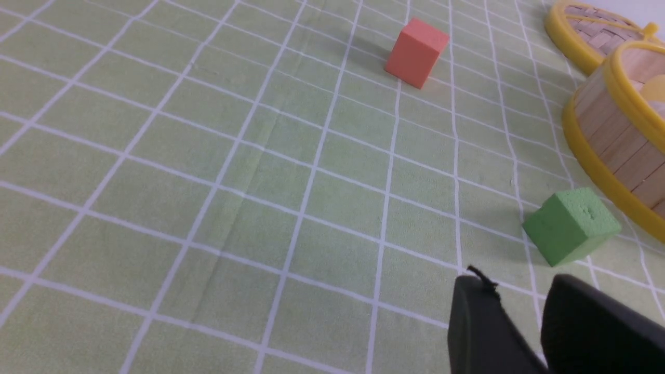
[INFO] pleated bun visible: NO
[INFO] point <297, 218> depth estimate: 9.9 inches
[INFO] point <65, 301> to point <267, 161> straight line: 5.0 inches
